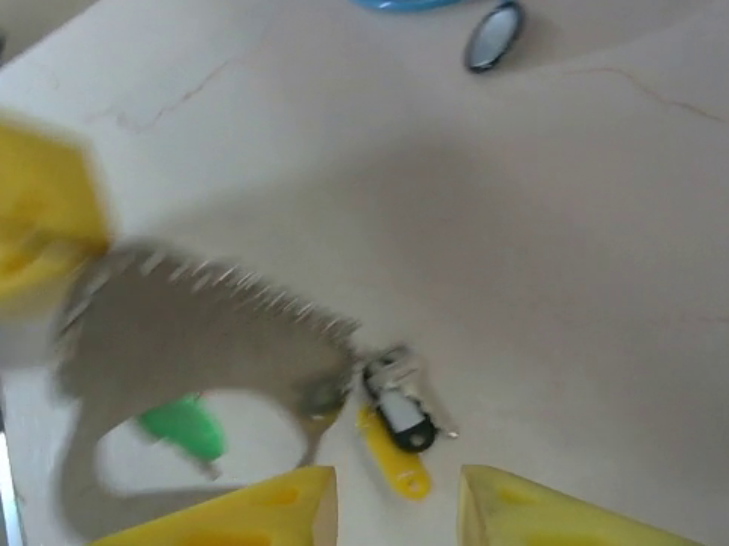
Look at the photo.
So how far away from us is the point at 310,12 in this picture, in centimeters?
44.3 centimeters
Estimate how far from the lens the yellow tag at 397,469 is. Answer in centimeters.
25.7 centimeters
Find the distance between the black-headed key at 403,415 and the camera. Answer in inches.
10.5 inches
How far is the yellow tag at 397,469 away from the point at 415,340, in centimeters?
6.4 centimeters
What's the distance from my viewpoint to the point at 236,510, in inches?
3.0 inches
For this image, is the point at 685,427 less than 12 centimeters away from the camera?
No
